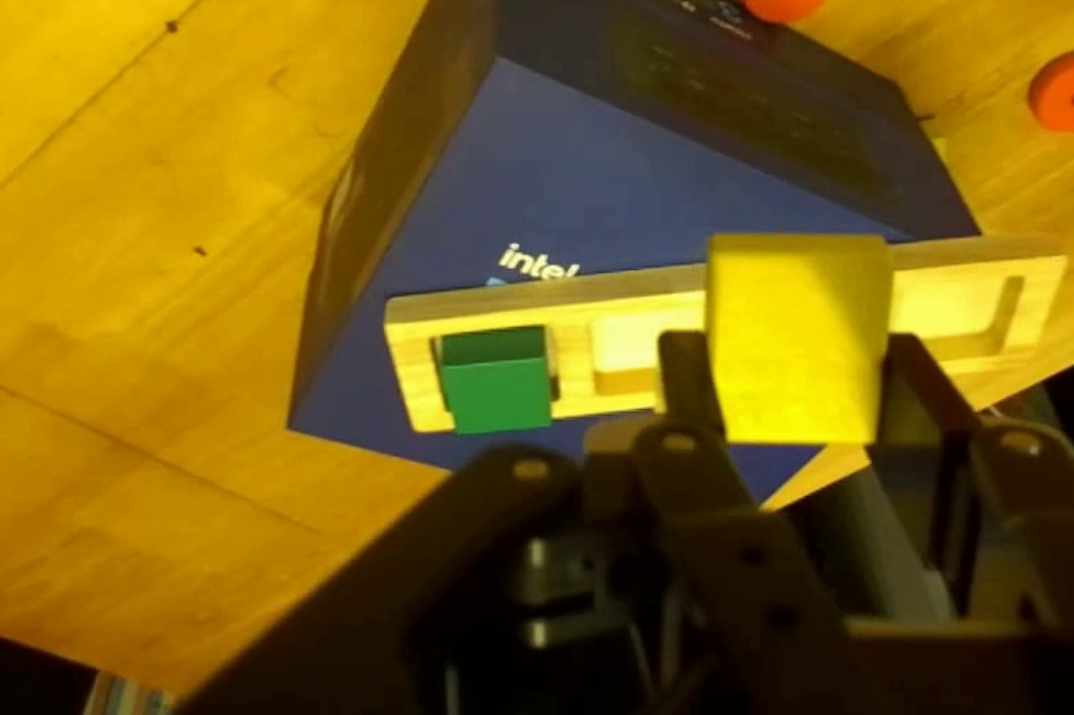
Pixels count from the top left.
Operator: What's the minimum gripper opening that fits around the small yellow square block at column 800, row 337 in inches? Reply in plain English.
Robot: My estimate is 1.1 in.
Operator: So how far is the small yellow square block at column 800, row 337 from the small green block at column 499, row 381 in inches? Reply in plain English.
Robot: About 6.6 in.
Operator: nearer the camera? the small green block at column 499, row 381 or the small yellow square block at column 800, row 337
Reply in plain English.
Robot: The closer one is the small yellow square block.
